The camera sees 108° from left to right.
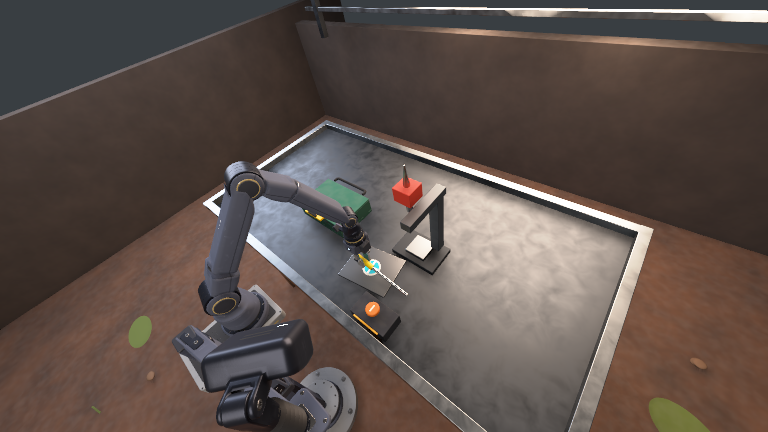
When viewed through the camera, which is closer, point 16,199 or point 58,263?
point 16,199

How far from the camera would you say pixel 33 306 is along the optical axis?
2289 mm

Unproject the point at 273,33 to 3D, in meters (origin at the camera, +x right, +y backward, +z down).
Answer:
(-1.124, -2.852, -1.856)

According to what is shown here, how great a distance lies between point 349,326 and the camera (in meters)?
0.866

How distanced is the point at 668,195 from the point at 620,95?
2.425 ft

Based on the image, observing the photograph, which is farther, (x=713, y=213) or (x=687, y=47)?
(x=713, y=213)

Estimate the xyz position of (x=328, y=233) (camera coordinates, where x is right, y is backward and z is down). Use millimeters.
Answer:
(-234, -1180, 74)

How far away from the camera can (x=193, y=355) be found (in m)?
0.421

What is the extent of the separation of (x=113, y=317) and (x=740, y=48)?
402.3 centimetres

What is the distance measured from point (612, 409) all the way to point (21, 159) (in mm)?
3857

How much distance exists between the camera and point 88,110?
2091 mm

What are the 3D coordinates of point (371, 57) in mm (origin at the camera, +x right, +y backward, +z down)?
(-116, -2608, -1474)

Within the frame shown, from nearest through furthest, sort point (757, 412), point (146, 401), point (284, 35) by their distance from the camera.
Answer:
point (757, 412) < point (146, 401) < point (284, 35)

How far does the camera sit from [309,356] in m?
0.305

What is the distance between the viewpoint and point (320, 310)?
187.7 centimetres

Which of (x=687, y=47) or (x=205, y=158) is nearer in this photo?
(x=687, y=47)

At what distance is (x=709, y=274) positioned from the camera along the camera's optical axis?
1.639 meters

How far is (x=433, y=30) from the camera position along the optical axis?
209.8 centimetres

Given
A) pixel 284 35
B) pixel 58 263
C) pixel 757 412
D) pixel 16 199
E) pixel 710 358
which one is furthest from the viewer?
pixel 284 35

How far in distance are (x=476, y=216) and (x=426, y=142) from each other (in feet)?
6.245

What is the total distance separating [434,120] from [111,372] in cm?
304.2

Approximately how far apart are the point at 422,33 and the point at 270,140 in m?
2.054

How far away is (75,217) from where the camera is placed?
7.446 ft
